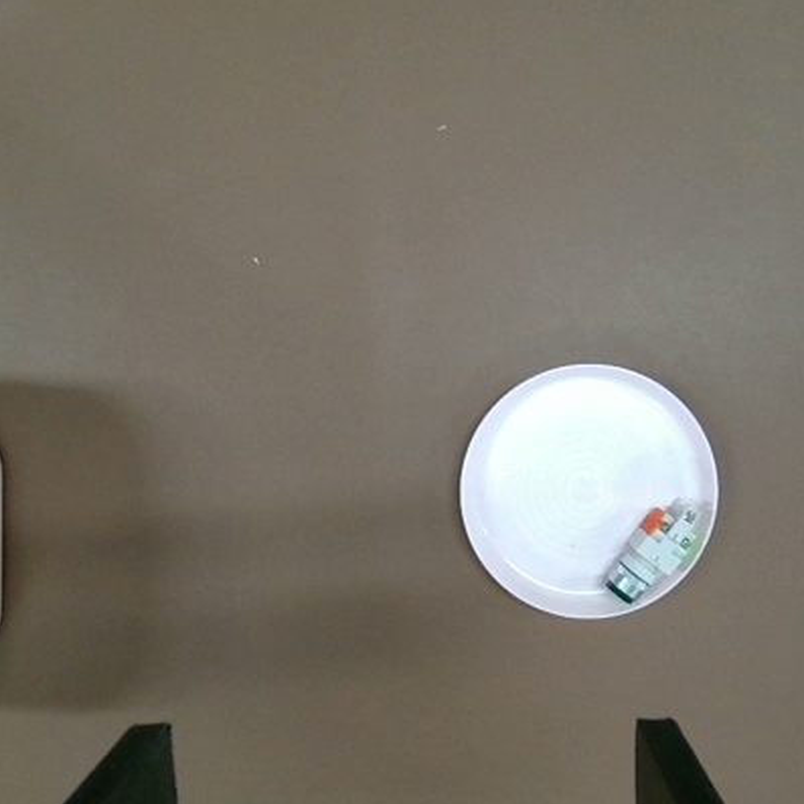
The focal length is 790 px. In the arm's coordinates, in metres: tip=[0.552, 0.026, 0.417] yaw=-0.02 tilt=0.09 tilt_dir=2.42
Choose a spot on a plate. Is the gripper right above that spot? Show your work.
Plate: at (564, 470)
Where the gripper would land: (476, 500)
Gap right in the image ≈ 0.065 m
Gap up in the image ≈ 0.020 m
Image right, in the arm's axes = (cos(yaw), sin(yaw)) = (cos(-0.02), sin(-0.02)) = (1.000, -0.020)
Image up, in the arm's axes = (-sin(yaw), cos(yaw)) = (0.020, 1.000)
Move = gap right * image right + gap up * image up = 0.065 * (1.000, -0.020) + 0.020 * (0.020, 1.000) = (0.065, 0.019) m
New position = tip + move = (0.552, 0.026) + (0.065, 0.019) = (0.617, 0.045) m
Length of the move = sqrt(0.065^2 + 0.019^2) = 0.068 m
Lined up (within 0.02 m)? 0.068 >= 0.02, so no
